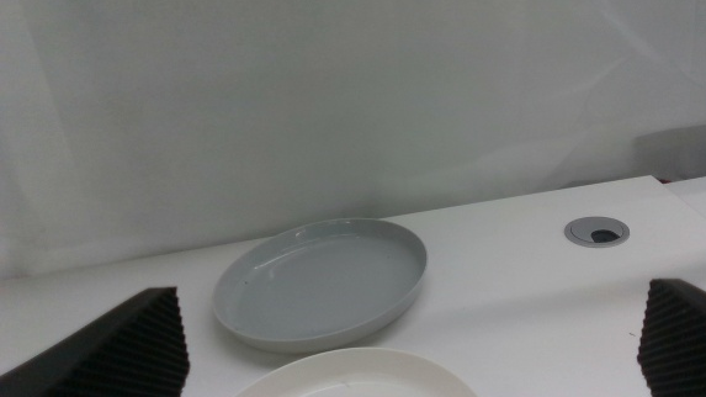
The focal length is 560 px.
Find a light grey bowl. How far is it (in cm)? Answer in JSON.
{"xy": [324, 284], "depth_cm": 49.8}
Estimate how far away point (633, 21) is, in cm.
60.2
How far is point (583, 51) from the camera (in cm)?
60.3
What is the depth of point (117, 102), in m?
0.552
